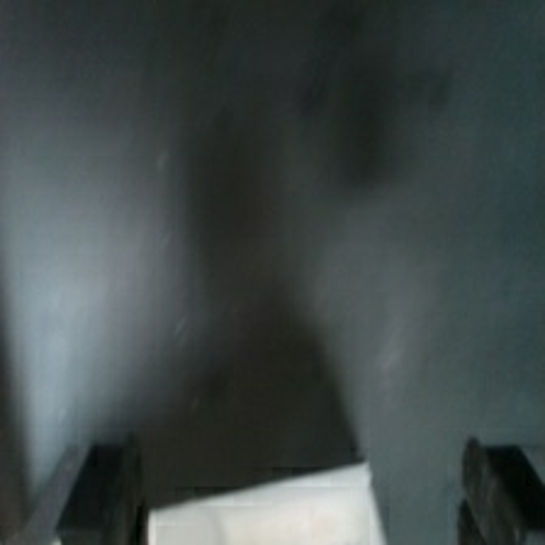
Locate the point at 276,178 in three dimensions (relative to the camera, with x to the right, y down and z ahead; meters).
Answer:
(0.000, -0.014, 0.106)

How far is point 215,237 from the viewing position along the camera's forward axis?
0.108 meters

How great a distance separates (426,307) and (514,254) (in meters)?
0.029

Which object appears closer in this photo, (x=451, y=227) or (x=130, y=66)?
(x=130, y=66)

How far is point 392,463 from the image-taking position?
13.7cm

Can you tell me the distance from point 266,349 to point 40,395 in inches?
2.62

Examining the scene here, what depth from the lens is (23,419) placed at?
0.373 ft

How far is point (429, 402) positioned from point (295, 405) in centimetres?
4.7

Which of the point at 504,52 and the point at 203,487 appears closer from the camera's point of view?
the point at 504,52

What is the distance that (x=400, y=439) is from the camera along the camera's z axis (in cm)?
13.5

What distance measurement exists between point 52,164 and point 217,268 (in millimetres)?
44

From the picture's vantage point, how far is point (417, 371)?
0.129 meters

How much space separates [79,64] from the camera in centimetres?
9.3

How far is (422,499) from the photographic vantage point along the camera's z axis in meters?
0.143

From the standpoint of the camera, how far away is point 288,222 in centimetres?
11.0

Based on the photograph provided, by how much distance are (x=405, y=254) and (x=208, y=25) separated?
6.8 cm

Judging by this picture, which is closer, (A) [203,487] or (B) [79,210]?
(B) [79,210]

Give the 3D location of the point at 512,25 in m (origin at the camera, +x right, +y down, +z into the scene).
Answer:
(0.064, -0.037, 0.105)

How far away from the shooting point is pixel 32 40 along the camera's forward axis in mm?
90

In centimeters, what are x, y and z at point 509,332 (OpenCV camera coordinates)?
(7.9, 1.2, 13.0)
